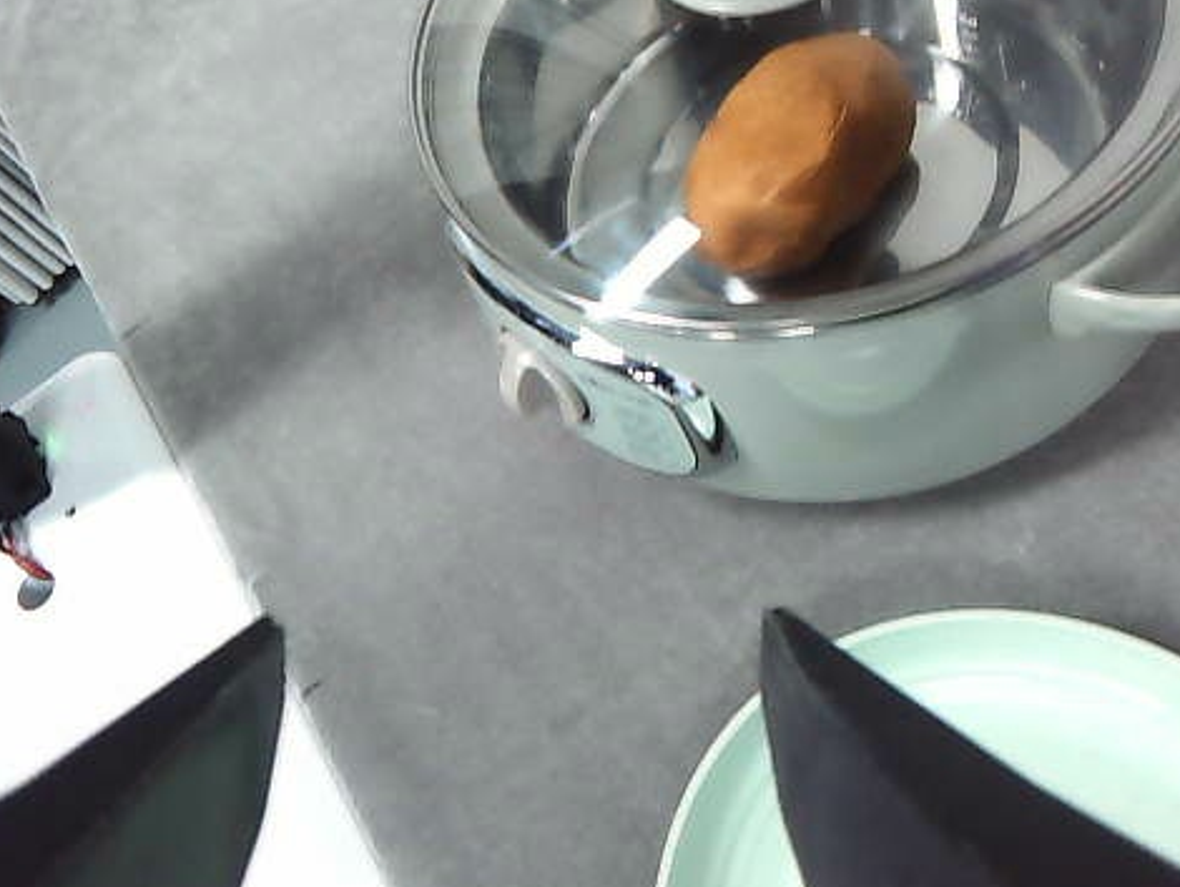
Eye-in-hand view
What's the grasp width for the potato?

6.0 centimetres or so.

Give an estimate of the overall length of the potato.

It measures roughly 9.1 centimetres.

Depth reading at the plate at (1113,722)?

About 33.9 centimetres from the camera.

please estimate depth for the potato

Roughly 36.0 centimetres.

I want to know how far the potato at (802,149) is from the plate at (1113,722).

I get 19.6 centimetres.

